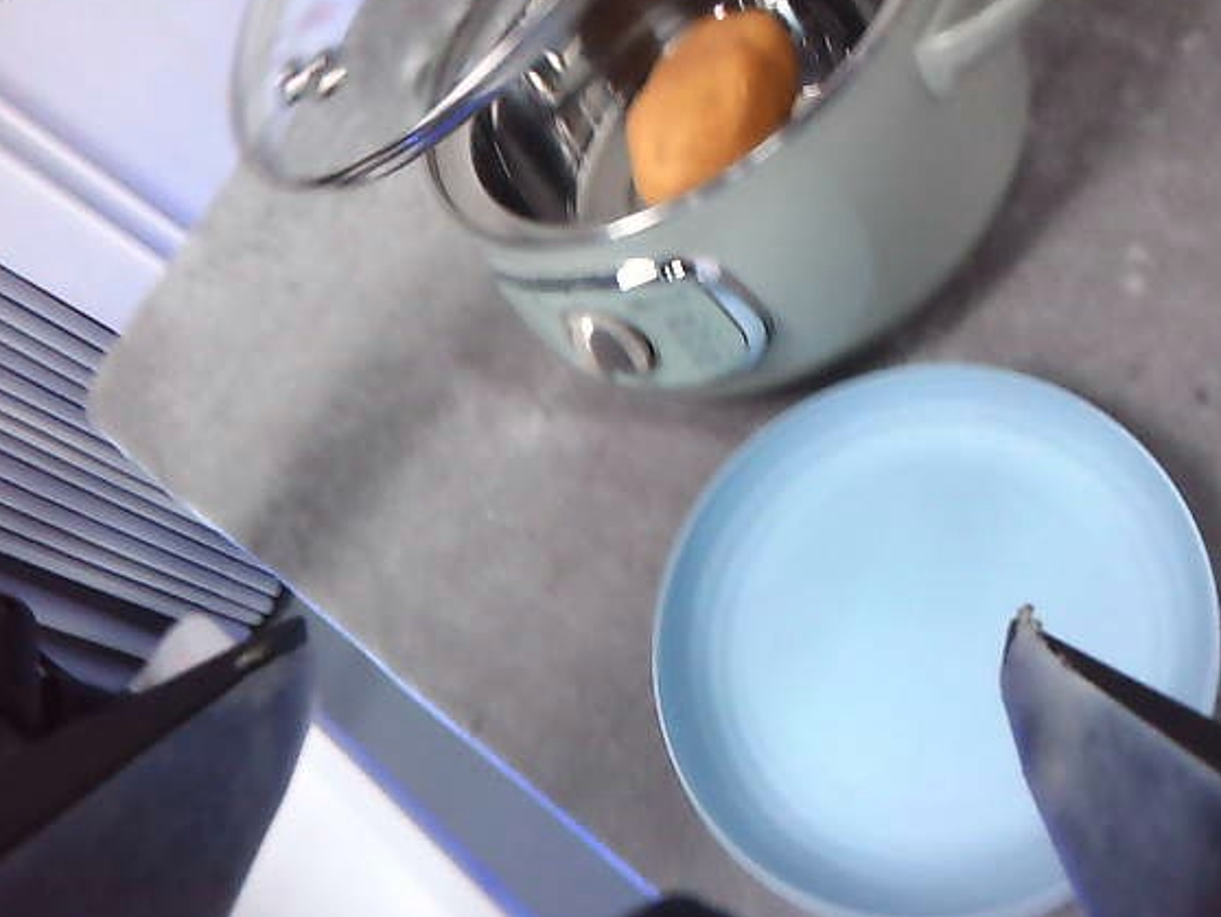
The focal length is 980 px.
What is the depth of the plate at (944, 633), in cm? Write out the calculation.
Actual size ≈ 20.1 cm
Opposite edges: (750, 874), (1101, 412)
Size in pixels = √((1101 - 750)² + (874 - 412)²) = 580 px
Distance = focal length · actual size / size in pixels = 980 · 20.1 / 580 = 34.0 cm
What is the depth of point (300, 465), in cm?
61.4
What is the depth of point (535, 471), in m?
0.51
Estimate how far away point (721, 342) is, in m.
0.38
